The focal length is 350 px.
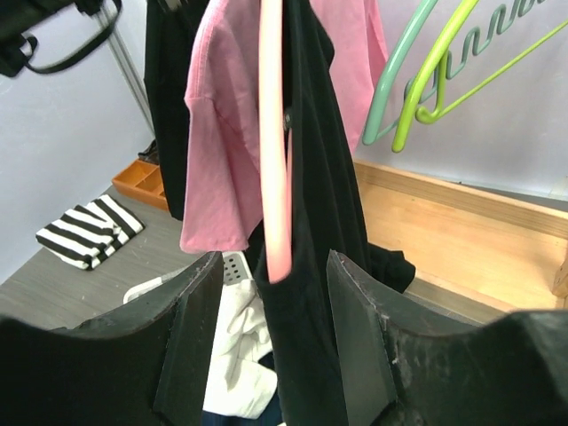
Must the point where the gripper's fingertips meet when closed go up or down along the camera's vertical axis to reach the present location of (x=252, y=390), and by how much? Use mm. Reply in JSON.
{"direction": "down", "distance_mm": 201}

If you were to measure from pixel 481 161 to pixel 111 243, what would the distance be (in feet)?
2.674

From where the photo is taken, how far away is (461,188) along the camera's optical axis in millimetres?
663

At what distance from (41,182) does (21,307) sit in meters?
0.302

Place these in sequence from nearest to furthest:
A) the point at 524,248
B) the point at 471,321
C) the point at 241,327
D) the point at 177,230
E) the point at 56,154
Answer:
the point at 241,327 → the point at 471,321 → the point at 524,248 → the point at 177,230 → the point at 56,154

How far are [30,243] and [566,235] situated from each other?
1.128 m

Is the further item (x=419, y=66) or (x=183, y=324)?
(x=419, y=66)

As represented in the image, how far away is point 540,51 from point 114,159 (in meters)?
1.005

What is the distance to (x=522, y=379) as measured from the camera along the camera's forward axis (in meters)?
0.035

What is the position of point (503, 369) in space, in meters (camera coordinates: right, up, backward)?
(0.025, -0.017, -0.038)

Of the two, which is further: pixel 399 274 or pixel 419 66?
pixel 419 66

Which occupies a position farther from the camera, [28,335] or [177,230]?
[177,230]

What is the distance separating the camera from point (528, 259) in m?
0.585

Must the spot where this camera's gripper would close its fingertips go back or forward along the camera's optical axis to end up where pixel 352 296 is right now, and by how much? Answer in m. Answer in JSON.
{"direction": "back", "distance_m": 0.052}

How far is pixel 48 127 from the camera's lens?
825mm

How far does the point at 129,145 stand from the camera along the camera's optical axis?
1.040 meters

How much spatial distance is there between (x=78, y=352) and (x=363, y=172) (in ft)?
2.509

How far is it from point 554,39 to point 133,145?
1.012 m

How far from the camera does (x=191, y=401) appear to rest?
96 mm

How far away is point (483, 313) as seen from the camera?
0.513 meters

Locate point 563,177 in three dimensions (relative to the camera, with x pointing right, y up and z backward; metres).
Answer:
(0.550, 0.077, -0.667)

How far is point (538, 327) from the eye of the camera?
3.3 centimetres

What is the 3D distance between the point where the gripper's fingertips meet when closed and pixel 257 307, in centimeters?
33.9

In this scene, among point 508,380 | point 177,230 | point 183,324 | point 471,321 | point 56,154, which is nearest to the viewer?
point 508,380

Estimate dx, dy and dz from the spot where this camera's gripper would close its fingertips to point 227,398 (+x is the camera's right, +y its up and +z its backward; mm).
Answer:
(-61, -205, -276)

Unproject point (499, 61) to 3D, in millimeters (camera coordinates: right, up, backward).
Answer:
(371, 262, -581)

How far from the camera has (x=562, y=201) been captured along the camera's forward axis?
679 mm
